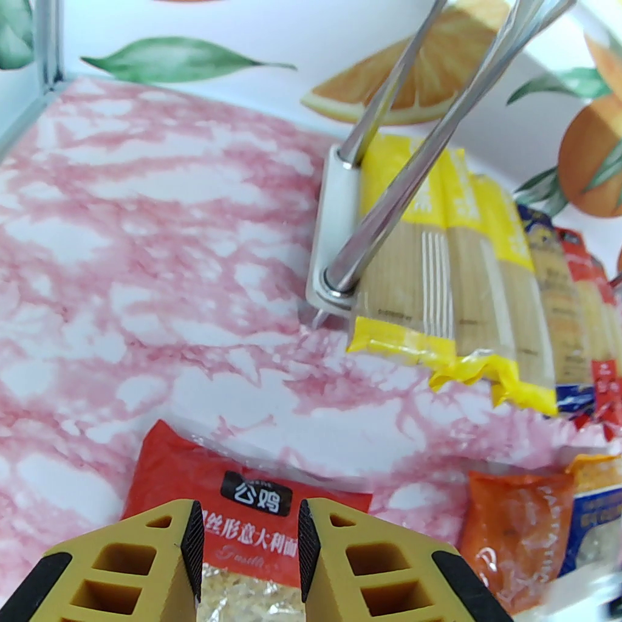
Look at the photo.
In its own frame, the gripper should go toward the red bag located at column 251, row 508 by 0.010 meters to the right and 0.139 meters down.
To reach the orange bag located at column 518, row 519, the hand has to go right.
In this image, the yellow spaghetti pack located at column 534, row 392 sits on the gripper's right.
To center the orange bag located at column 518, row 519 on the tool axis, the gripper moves 0.253 meters to the right and 0.206 meters down.
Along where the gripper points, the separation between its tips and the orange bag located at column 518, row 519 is 0.083 meters.
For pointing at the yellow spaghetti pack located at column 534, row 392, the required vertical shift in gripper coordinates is down.
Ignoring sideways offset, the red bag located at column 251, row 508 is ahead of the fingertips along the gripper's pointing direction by 0.098 meters.
